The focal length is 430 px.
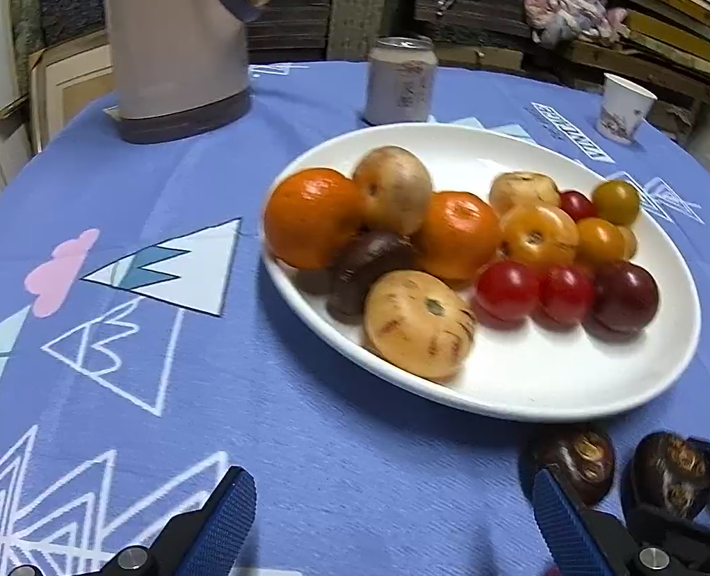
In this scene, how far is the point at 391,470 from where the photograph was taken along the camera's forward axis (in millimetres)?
155

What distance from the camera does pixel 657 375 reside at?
0.517 ft

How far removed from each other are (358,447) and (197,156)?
1.012 ft

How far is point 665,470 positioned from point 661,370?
0.052 meters

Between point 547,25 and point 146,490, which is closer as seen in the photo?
point 146,490

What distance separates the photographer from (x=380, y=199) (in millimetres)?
190

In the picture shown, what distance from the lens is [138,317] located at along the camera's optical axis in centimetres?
21.4

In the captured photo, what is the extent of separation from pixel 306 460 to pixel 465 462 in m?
0.064

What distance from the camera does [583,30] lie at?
3.508 feet

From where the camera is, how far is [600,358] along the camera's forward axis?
0.627 ft

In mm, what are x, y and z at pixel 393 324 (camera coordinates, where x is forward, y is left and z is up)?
(159, -14, -13)

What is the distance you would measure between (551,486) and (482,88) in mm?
586

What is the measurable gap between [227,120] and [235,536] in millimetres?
421

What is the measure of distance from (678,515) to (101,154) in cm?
53.4

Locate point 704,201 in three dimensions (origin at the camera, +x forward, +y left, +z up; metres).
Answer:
(0.375, -0.404, 0.124)

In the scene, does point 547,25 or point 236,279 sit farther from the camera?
point 547,25

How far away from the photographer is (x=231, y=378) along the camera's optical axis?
7.31 inches

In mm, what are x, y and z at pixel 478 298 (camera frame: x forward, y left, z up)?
(199, -59, -4)

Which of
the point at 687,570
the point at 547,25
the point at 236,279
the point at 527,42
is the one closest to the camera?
the point at 687,570

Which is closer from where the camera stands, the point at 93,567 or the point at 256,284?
the point at 93,567

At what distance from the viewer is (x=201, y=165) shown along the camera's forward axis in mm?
345

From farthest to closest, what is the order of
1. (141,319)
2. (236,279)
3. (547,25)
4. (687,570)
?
(547,25) → (236,279) → (141,319) → (687,570)

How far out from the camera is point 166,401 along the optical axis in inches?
6.89
